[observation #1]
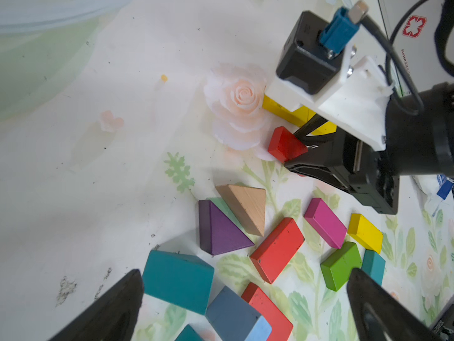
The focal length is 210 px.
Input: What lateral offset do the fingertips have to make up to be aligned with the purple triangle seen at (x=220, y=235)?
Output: Left: 2.3 centimeters.
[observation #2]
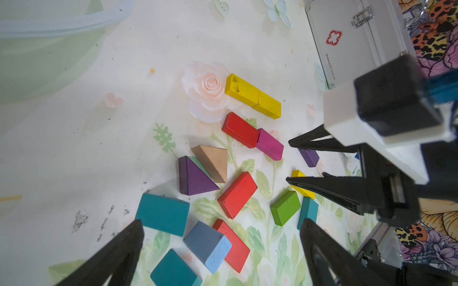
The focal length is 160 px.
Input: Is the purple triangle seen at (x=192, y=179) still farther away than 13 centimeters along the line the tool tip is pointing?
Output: No.
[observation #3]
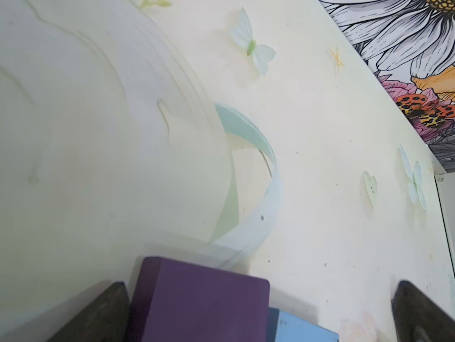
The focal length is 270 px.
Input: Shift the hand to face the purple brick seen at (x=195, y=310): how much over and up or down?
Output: Left: 2.6 centimeters, down: 0.8 centimeters.
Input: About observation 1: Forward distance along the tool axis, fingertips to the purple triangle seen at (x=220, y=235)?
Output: 6.6 centimeters.
